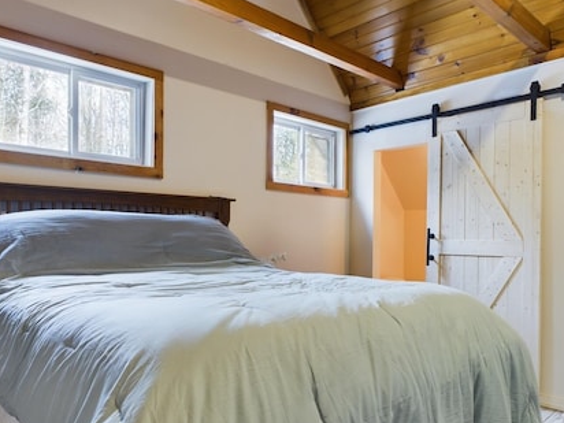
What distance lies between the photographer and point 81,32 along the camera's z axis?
112 inches

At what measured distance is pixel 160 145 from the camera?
314 cm

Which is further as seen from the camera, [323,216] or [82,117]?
[323,216]

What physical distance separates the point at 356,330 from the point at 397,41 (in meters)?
3.21

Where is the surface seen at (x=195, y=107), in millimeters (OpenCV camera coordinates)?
(-624, -759, 3335)

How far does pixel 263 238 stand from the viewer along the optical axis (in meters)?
3.70

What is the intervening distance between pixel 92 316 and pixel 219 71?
267 cm

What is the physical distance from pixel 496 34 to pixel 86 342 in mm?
3355

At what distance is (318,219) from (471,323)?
2.67m

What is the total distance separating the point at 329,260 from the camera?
4.20 metres

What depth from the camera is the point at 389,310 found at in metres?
1.31

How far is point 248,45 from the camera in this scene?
3646 mm

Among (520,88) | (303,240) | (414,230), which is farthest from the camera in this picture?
(414,230)

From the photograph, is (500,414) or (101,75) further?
(101,75)

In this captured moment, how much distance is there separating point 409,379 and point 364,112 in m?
3.50

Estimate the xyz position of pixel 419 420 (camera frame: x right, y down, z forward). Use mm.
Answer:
(373, 565, 1168)

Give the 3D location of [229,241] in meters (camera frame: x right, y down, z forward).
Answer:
(-0.30, 0.18, 2.68)

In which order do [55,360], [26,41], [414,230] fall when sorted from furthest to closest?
[414,230] > [26,41] > [55,360]

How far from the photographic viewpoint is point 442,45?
11.5ft

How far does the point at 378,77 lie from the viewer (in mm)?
3681

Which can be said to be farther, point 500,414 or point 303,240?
point 303,240

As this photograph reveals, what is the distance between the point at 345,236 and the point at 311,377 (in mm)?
3430

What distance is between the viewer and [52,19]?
8.95ft
